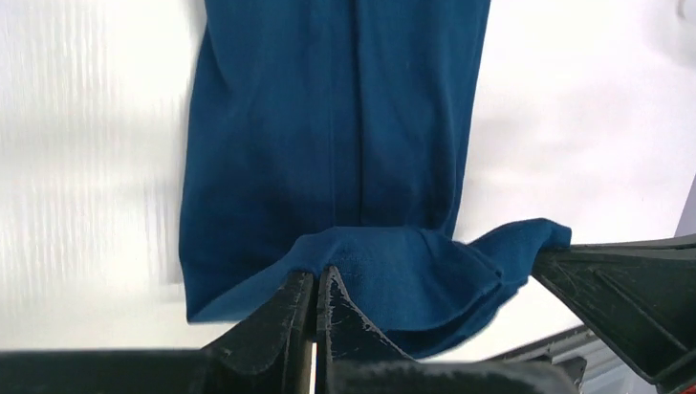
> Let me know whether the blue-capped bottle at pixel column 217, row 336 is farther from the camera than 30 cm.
This photo doesn't show any blue-capped bottle.
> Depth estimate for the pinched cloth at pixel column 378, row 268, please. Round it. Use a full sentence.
In camera coordinates, the pinched cloth at pixel column 378, row 268 has a depth of 17 cm.
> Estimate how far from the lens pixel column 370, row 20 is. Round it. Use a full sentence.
The distance between the lens and pixel column 370, row 20 is 24 cm.
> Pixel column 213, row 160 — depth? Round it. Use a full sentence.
The camera is separated from pixel column 213, row 160 by 22 cm.
